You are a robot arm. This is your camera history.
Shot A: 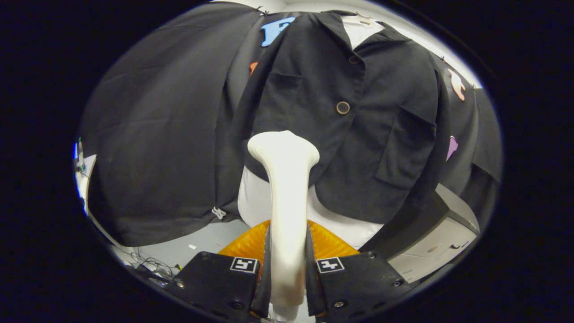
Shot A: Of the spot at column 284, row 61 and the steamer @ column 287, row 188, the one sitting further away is the spot at column 284, row 61.
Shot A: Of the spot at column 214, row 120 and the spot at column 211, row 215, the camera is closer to the spot at column 214, row 120.
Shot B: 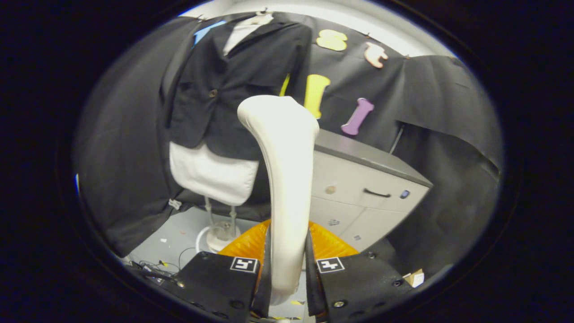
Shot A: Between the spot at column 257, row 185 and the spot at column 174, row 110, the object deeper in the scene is the spot at column 174, row 110.
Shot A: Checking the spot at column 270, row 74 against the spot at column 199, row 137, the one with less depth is the spot at column 270, row 74.
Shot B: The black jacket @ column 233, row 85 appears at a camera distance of 30.9 centimeters.
